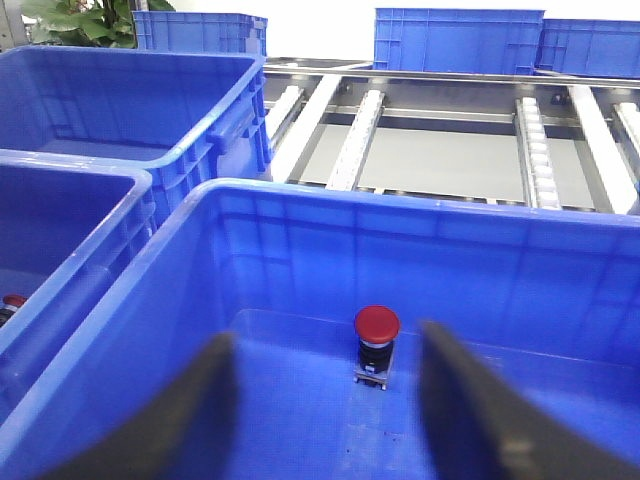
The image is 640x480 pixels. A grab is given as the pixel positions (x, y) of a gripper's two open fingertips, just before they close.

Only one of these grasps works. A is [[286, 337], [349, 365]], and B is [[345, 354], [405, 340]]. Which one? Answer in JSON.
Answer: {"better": "B", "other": "misses"}

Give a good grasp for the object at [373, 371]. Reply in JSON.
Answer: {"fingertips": [[340, 335], [408, 349]]}

